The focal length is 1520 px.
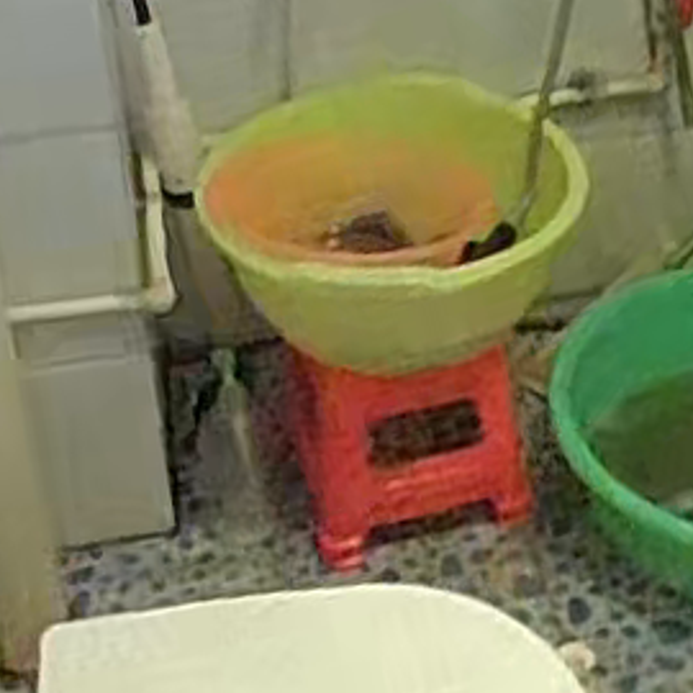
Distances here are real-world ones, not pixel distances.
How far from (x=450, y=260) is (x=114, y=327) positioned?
447mm

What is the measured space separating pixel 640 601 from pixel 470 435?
38.0cm

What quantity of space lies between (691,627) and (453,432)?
0.435m

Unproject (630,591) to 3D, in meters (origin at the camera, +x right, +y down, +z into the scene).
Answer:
(0.363, 0.312, 1.961)

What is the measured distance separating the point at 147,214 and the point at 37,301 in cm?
17.6

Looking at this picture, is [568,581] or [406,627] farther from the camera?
[568,581]

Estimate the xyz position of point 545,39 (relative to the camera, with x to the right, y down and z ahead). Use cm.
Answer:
(28.0, -43.2, 210.5)

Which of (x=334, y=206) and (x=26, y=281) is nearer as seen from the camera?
(x=26, y=281)

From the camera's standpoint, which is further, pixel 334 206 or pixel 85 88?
pixel 334 206

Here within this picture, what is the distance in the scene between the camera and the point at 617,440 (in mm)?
2068

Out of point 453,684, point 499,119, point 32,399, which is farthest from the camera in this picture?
point 499,119

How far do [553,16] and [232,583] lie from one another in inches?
35.54

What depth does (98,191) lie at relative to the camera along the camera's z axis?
179.5 cm

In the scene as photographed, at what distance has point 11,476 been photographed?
193.1cm

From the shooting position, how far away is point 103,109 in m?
1.726

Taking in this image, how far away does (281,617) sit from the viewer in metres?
1.291

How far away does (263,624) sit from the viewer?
1290mm

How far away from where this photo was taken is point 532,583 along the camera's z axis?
199.9cm

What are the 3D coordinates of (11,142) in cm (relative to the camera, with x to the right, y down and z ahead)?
(-36.9, -22.5, 167.0)

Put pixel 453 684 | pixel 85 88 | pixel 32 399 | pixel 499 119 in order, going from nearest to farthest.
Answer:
pixel 453 684 < pixel 85 88 < pixel 32 399 < pixel 499 119

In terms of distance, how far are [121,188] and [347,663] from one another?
29.98 inches

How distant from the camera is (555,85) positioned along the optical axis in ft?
7.247

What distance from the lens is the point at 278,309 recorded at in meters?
1.670
